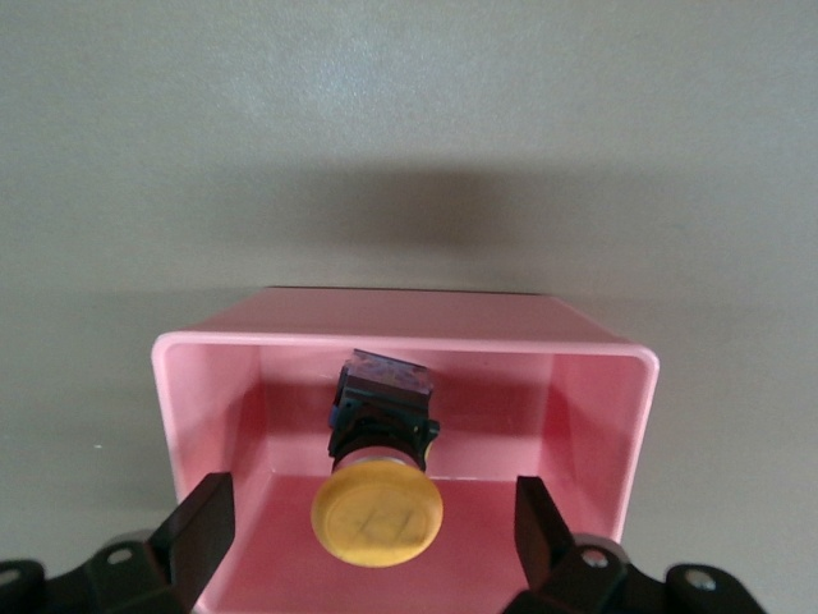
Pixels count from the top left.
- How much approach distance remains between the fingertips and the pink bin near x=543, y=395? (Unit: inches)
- 2.3 in
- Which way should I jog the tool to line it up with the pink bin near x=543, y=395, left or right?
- right
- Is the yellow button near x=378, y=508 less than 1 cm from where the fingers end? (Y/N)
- N
